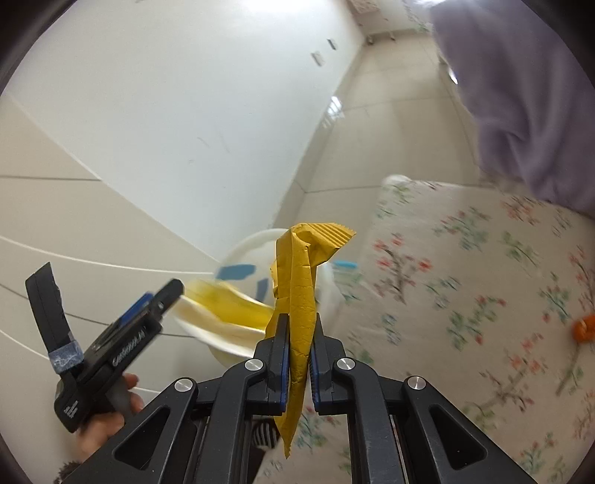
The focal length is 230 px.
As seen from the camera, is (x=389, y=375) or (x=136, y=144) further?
(x=136, y=144)

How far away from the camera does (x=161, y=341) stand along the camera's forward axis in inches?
12.27

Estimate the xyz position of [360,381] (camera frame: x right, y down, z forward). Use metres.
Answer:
(0.021, 0.040, 0.068)

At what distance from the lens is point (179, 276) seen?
1.149ft

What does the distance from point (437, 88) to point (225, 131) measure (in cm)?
104.5

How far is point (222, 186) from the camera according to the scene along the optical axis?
53.2 cm

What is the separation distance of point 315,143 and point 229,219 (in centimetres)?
52.2

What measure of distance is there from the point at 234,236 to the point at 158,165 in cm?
26.6

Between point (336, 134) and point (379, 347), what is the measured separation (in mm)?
972

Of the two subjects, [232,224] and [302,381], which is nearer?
[302,381]

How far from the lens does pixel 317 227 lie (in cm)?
11.8

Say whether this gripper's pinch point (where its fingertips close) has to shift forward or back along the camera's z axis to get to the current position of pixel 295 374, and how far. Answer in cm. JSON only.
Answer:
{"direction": "back", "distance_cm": 3.7}

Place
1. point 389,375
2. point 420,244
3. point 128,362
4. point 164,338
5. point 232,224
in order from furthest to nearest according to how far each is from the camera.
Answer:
point 232,224, point 164,338, point 420,244, point 389,375, point 128,362

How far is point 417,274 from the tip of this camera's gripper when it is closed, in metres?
0.107

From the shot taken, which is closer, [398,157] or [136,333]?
[136,333]

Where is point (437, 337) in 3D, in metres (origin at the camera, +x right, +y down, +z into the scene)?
(0.102, 0.055, 0.142)

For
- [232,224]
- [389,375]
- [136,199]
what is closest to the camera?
[389,375]

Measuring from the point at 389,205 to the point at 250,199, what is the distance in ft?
1.547

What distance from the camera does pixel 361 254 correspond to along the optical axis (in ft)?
0.677

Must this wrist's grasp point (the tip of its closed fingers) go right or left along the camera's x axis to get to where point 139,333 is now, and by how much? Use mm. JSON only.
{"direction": "left", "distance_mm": 114}

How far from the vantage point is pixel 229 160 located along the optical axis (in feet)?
1.769

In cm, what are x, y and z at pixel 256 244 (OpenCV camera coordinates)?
(-6.0, -2.5, 32.5)

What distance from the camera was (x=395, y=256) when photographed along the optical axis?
0.187 m

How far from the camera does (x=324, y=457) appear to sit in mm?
136

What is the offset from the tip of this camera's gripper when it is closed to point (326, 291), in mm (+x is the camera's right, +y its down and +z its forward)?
(27, -7, 101)

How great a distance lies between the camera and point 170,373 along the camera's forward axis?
12.50 inches
